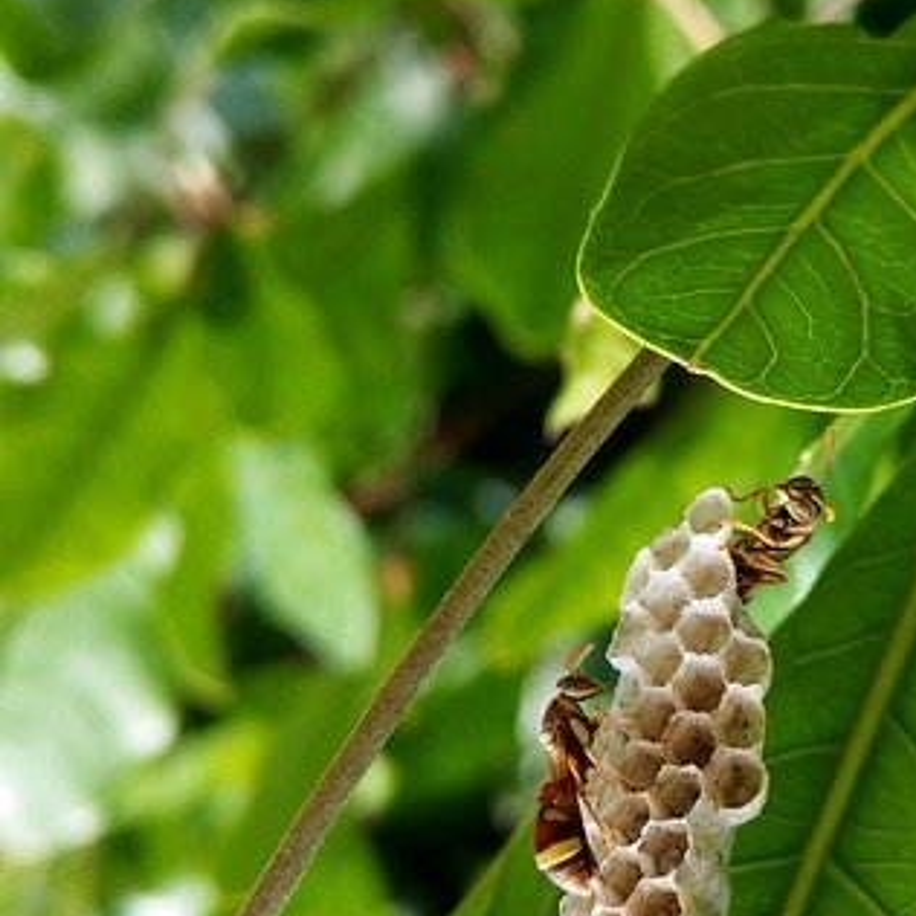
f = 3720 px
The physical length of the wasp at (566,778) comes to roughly 0.6 in.
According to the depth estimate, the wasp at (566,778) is 9.7 in from the camera.
